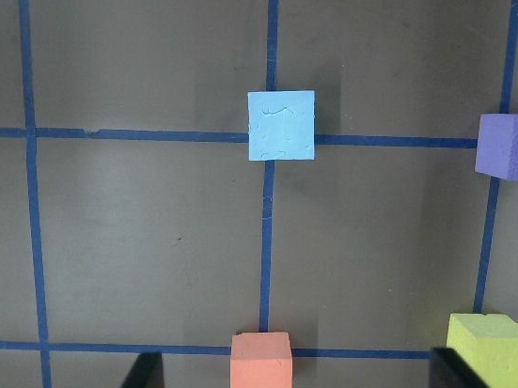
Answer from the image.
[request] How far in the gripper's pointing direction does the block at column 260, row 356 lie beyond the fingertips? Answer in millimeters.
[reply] Roughly 269 mm.
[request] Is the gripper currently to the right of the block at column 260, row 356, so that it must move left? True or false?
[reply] True.
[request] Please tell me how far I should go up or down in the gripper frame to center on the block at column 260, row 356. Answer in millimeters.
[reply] Down: 129 mm.
